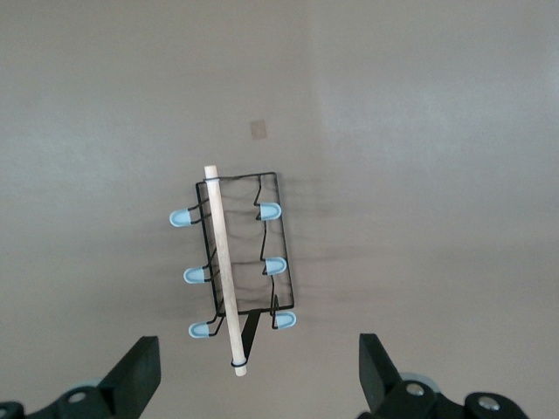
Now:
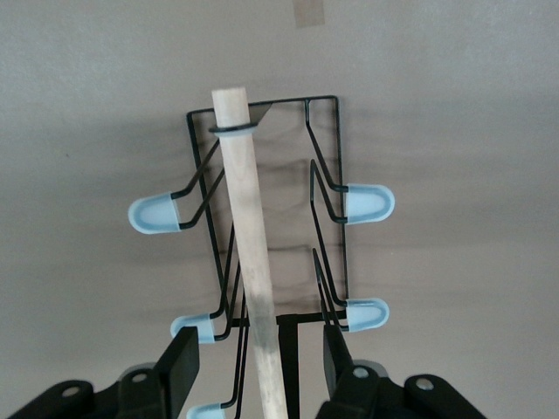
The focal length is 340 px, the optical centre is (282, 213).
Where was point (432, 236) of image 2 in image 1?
[341, 251]
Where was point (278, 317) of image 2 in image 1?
[249, 310]
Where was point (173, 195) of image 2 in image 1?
[188, 209]
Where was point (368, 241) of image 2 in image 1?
[302, 256]
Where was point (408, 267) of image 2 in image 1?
[329, 273]
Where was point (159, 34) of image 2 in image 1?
[183, 145]
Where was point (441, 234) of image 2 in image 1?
[346, 250]
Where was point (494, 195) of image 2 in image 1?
[373, 224]
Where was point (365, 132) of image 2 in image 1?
[293, 191]
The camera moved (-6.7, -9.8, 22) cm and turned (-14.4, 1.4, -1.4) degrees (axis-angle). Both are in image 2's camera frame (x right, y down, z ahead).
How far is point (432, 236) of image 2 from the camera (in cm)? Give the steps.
Match in image 1: (341, 251)
Lens distortion: small
Corrected for the turn = (341, 251) rotated by (14.4, -1.4, 1.4) degrees = (333, 166)
Parallax in x = 333 − 432 = -99 px
Pixels from centre = 333 − 282 = 51 px
Depth = (focal length × move right − pixels from centre × move ahead) / parallax = (340 × (-6.7) − 51 × 22) / (-99) = (-2278 − 1122) / (-99) = -3400 / (-99) = 34.3 cm
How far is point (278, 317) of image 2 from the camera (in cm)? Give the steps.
Match in image 1: (249, 310)
Lens distortion: small
Corrected for the turn = (249, 310) rotated by (14.4, -1.4, 1.4) degrees = (241, 221)
Parallax in y = 221 − 317 = -96 px
Pixels from centre = 221 − 213 = 8 px
Depth = (focal length × move down − pixels from centre × move ahead) / parallax = (340 × (-9.8) − 8 × 22) / (-96) = (-3332 − 176) / (-96) = -3508 / (-96) = 36.5 cm
